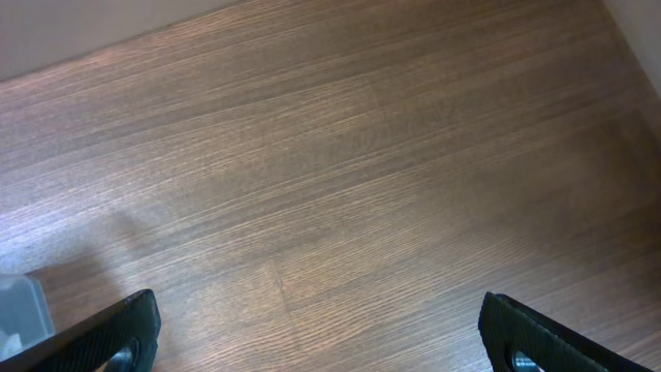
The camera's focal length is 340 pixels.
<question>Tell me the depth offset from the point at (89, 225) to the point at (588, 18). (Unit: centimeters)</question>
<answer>7.2</answer>
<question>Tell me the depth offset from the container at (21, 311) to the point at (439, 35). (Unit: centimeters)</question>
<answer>8.6</answer>
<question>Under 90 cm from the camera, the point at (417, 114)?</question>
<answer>yes</answer>
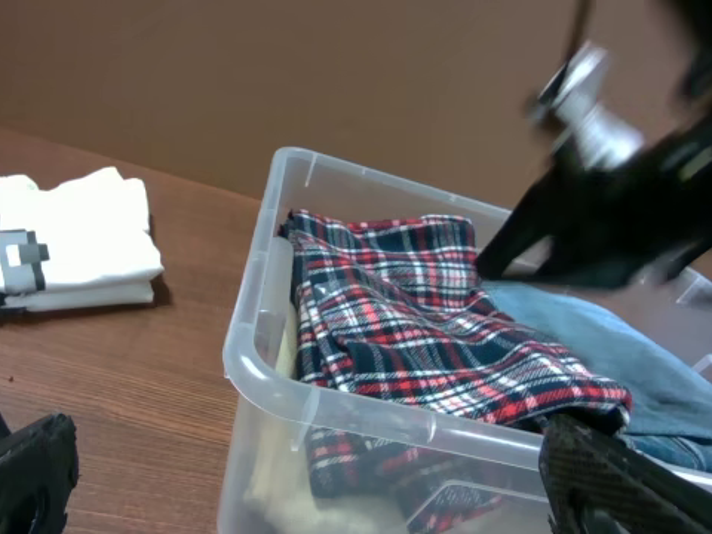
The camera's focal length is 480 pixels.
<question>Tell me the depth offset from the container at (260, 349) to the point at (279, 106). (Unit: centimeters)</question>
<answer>38.1</answer>
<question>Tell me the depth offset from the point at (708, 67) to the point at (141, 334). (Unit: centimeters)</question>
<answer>10.1</answer>
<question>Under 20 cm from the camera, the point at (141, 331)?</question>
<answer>no</answer>
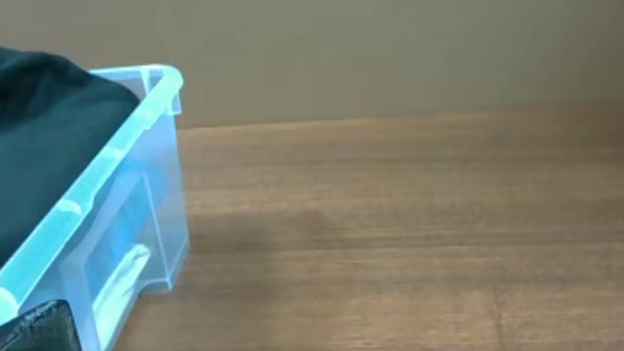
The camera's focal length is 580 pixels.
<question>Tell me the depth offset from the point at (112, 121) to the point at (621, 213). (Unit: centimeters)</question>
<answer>5.8</answer>
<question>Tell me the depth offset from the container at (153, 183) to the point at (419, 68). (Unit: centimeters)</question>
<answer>21.6</answer>
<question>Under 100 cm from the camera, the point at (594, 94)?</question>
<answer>yes</answer>
